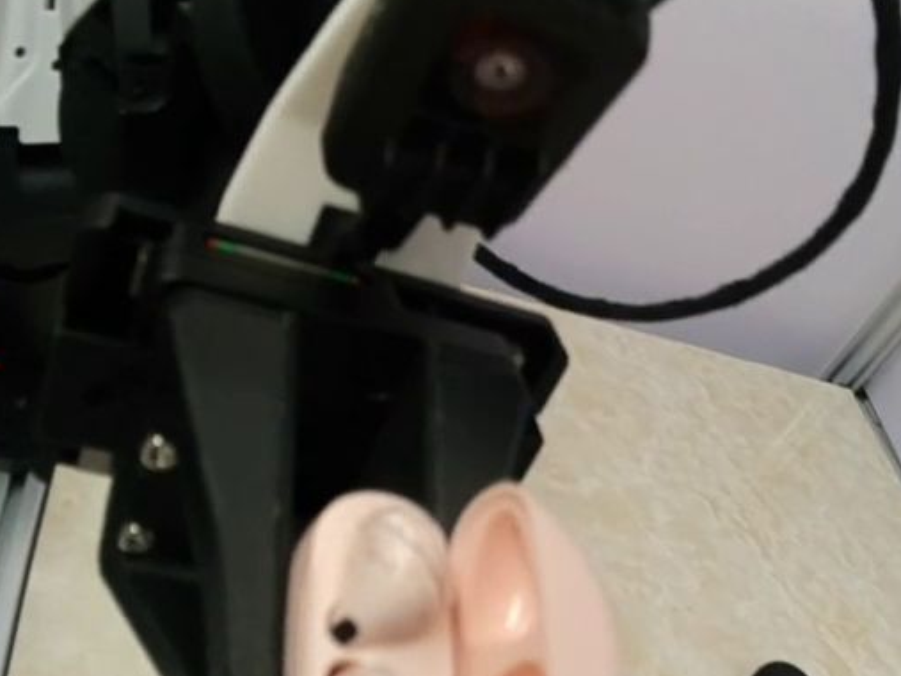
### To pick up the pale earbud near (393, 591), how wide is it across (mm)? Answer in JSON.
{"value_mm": 13}

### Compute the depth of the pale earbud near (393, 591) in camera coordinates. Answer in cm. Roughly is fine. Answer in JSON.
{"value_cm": 11}

